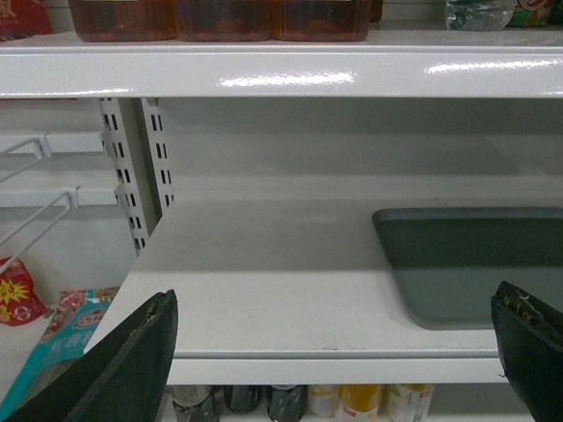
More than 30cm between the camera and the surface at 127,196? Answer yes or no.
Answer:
Yes
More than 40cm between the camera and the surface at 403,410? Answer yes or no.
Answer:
Yes
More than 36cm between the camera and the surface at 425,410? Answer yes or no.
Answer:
Yes
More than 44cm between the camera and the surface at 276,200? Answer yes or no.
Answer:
Yes
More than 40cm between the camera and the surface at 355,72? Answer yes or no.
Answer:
No
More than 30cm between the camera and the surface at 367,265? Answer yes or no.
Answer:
Yes
